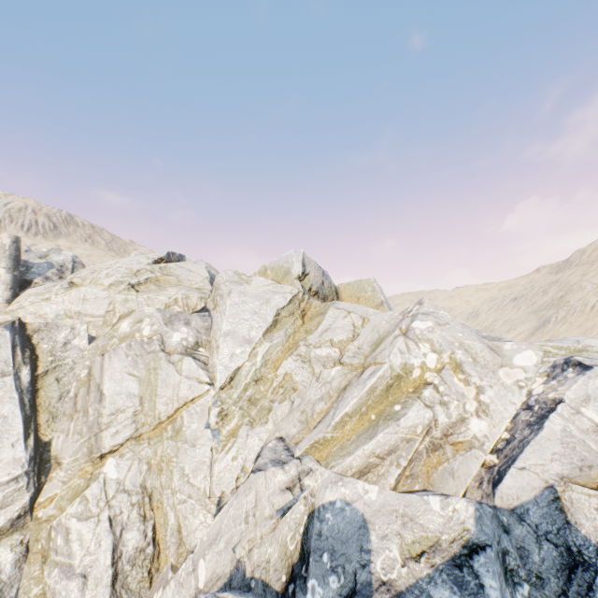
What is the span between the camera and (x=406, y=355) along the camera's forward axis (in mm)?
10297

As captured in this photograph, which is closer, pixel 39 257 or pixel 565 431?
pixel 565 431

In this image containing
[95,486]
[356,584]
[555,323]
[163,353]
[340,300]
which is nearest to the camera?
[356,584]

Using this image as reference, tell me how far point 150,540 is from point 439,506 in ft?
36.7

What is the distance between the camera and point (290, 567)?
718 centimetres

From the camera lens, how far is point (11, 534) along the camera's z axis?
1323 centimetres

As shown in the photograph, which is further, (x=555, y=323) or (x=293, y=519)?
(x=555, y=323)

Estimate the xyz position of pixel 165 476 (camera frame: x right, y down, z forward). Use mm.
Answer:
(-5646, 7548, 12680)

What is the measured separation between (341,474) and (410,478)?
83.0 inches

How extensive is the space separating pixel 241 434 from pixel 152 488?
4.32 m

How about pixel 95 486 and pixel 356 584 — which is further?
pixel 95 486

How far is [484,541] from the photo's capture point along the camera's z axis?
555 cm

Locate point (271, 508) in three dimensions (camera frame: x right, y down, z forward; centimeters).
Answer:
(-80, 605, 862)

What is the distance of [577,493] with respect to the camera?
6547 mm

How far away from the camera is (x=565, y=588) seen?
5.83 m

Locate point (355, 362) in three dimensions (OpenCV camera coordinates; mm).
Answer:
(2393, 2670, 12656)

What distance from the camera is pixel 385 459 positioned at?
8.55 meters

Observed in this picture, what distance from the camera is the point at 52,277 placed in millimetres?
21344

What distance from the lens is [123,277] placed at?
21.2m

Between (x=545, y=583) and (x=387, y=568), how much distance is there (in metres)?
3.16

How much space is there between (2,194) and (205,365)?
96.9 meters

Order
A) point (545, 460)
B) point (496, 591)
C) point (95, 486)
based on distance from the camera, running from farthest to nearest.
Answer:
point (95, 486) > point (545, 460) > point (496, 591)

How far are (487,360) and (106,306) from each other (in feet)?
69.4
